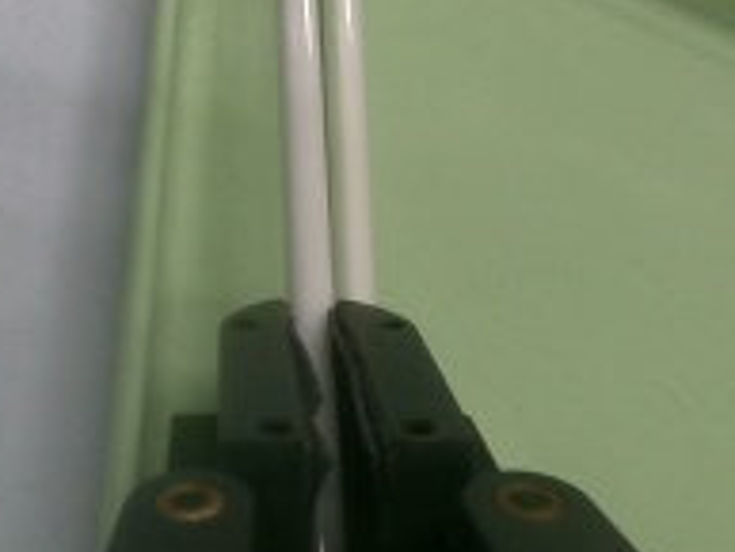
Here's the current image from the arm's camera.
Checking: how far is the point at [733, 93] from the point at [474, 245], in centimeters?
Approximately 12.6 cm.
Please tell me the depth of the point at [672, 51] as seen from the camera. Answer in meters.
Approximately 0.245 m.
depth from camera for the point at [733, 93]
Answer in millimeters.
Approximately 251 mm.
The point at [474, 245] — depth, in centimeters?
Approximately 16.4 cm.
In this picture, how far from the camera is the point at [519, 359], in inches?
Approximately 6.1 in.
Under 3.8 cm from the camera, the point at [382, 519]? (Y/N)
N.
